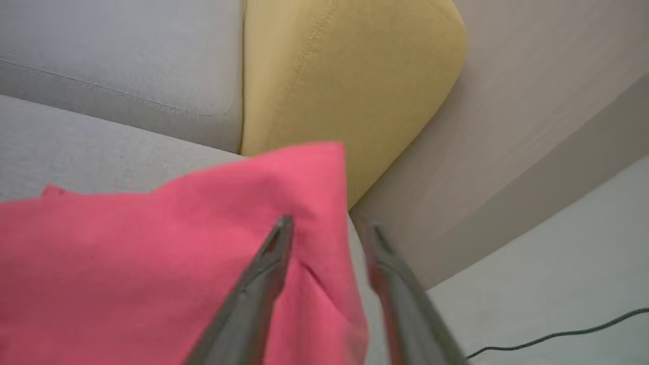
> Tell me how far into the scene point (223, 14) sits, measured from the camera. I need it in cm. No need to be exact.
76cm
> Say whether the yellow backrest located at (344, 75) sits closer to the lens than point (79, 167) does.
No
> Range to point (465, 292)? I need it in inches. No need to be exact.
21in
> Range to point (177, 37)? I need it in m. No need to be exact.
0.51m
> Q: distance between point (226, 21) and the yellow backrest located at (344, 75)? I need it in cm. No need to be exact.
61cm
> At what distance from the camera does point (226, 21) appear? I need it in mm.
742mm
